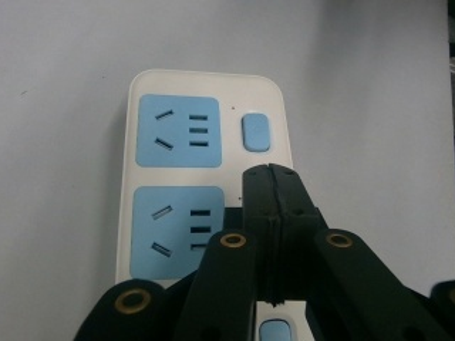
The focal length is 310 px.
Looking at the picture, what's the actual width of the blue button at (256, 128)? Report lengths in mm. 11
